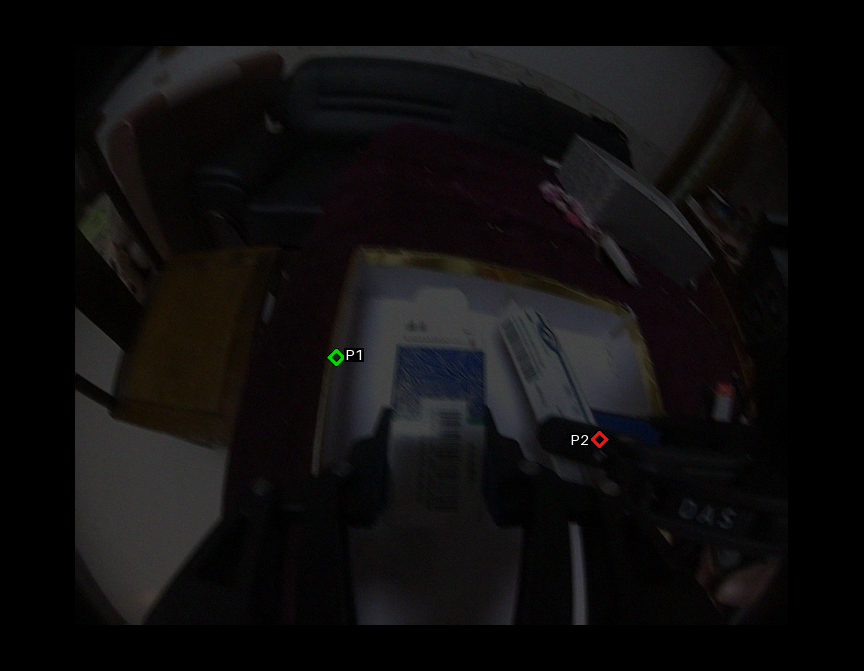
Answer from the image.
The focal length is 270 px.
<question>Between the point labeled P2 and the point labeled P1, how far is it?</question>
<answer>12.7 centimeters.</answer>
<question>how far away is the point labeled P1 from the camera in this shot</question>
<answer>12.5 centimeters.</answer>
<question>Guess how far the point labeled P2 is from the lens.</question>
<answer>9.9 centimeters.</answer>
